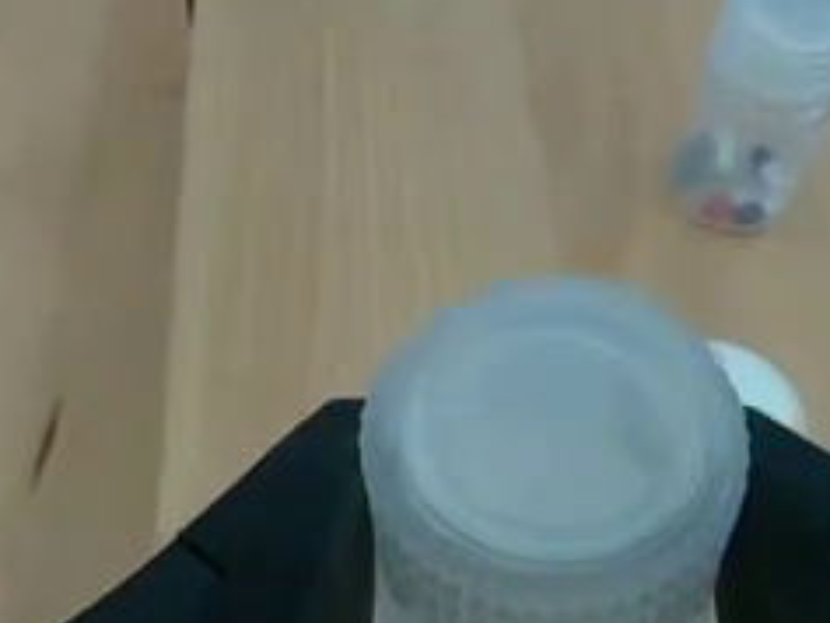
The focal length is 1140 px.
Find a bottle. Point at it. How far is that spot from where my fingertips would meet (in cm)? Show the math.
Where the fingertips would meet: pixel (550, 476), depth ≈ 11.0 cm
Bottle: pixel (796, 15), depth ≈ 25.2 cm
Ahead = object depth − fingertip depth = 25.2 − 11.0 = 14.2 cm
Right of the fingertips ≈ 6.8 cm
Down from the fingertips ≈ -7.7 cm
Distance = √(ahead² + right² + down²) = √(14.2² + 6.8² + (-7.7)²) = 17.5 cm
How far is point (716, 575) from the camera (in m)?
0.095
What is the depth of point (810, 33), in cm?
25.0
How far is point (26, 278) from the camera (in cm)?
31.5
